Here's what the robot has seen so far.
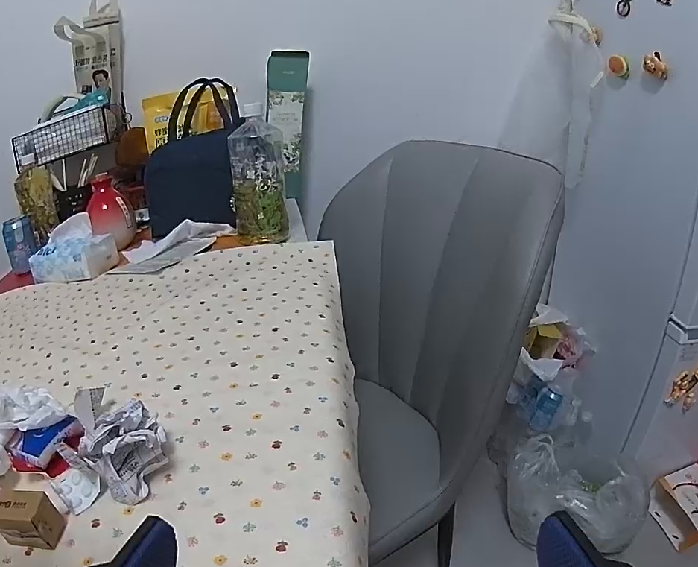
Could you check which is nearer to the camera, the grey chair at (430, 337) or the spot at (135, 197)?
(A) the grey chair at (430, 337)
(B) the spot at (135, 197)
A
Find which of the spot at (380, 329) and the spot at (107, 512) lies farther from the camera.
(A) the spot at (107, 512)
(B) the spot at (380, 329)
B
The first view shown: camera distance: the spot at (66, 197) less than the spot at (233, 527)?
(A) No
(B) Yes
A
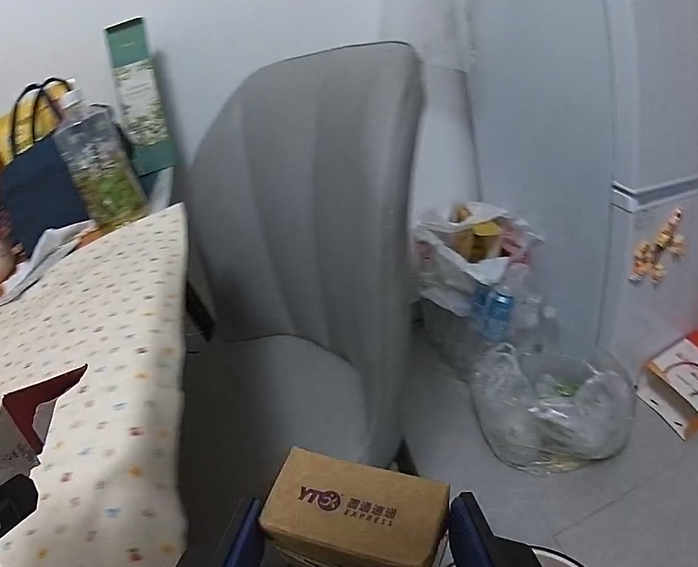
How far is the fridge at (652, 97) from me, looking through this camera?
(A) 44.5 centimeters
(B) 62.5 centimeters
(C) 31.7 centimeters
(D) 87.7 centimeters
B
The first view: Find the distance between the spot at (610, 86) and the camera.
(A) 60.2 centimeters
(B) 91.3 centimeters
B
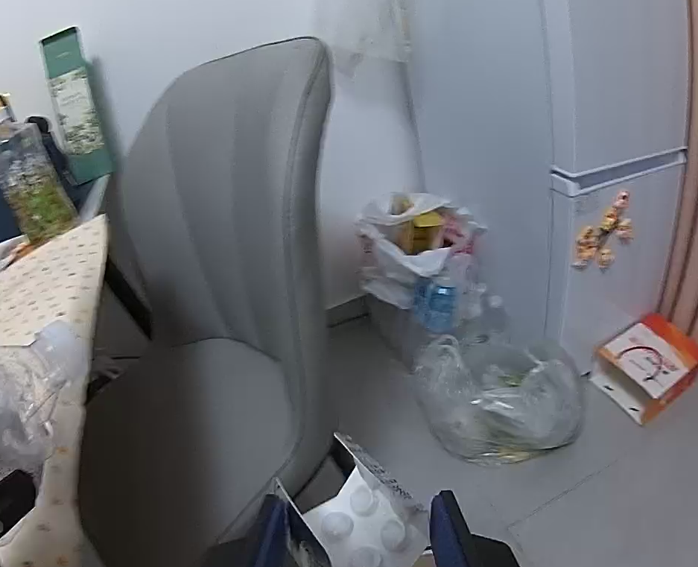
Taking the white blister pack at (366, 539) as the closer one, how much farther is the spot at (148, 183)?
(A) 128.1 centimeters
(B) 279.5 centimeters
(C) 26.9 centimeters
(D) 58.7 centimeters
D
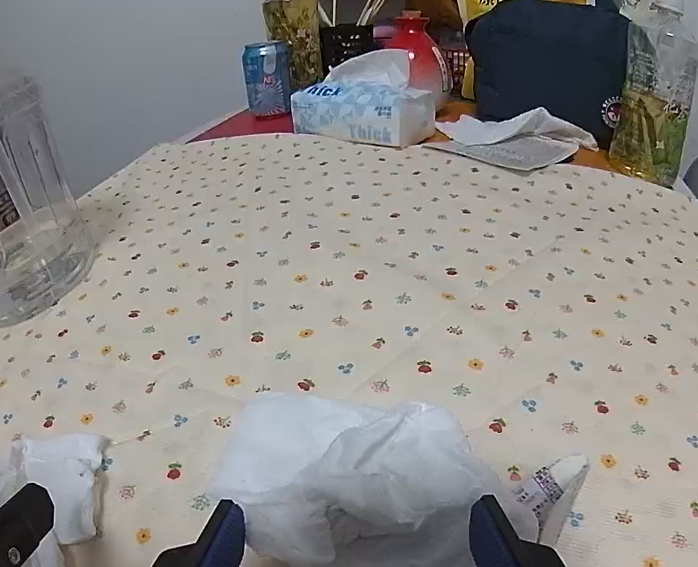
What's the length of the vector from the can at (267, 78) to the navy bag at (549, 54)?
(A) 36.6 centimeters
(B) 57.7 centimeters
A
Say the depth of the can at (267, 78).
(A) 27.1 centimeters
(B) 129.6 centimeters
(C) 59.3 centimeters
C
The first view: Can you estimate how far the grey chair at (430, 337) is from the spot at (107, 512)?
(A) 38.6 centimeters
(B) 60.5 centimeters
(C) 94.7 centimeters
B
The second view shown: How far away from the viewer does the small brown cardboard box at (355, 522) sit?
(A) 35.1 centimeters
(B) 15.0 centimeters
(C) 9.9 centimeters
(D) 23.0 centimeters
C
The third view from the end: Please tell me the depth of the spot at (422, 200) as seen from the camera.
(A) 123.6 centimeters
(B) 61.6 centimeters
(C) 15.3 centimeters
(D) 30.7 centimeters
A
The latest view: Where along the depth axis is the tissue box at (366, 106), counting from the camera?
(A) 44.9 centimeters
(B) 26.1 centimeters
A
